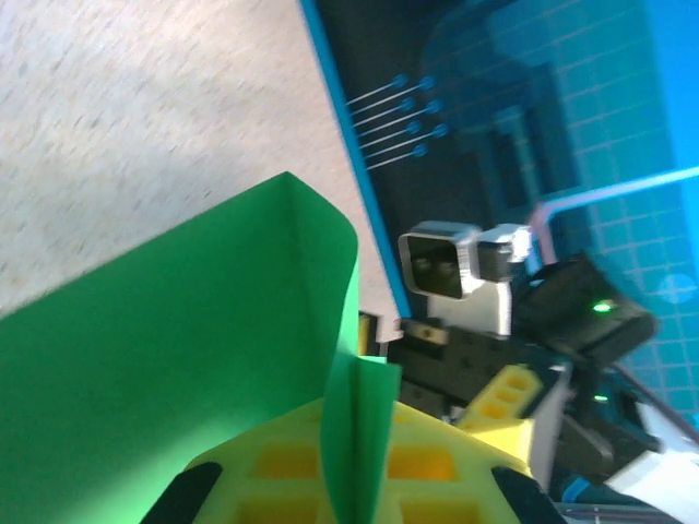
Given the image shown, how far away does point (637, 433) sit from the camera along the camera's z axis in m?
0.295

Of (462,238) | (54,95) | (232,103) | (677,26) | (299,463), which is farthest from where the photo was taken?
(677,26)

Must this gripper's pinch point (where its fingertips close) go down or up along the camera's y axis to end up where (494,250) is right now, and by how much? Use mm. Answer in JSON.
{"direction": "up", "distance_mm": 40}

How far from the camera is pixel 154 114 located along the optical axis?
13.36 inches

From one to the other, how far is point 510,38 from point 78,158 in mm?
562

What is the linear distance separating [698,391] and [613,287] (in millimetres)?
489

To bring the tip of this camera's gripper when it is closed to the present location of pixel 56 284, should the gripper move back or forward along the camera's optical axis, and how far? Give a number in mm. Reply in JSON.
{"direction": "forward", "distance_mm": 155}

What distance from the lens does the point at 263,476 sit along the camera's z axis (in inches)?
2.58

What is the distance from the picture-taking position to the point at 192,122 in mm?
375

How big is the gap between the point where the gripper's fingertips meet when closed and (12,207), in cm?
24.8

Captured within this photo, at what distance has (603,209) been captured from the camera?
0.591m

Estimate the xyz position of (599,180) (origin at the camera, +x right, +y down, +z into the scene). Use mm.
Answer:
(346, -112, 585)

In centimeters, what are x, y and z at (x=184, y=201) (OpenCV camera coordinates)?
(-13.5, -4.9, 34.7)

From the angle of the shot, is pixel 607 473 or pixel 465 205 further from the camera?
pixel 465 205

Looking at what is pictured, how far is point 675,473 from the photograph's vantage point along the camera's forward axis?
294 mm

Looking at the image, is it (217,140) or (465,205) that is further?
(465,205)

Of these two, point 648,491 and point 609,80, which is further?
point 609,80

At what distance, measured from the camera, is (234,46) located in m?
0.451

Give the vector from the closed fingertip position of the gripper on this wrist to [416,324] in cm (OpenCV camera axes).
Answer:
(4.4, 0.9, 19.6)

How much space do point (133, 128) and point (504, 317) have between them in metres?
0.297

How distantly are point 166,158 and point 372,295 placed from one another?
1.163 ft

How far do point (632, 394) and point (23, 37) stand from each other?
19.12 inches

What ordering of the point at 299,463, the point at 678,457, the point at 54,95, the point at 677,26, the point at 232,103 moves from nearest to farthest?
the point at 299,463 < the point at 54,95 < the point at 678,457 < the point at 232,103 < the point at 677,26

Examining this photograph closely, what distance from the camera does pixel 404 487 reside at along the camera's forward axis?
0.057 m

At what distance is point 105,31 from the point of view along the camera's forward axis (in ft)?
1.034

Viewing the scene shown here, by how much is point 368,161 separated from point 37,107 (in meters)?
0.510

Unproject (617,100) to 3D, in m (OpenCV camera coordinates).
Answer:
(0.352, -0.211, 0.552)
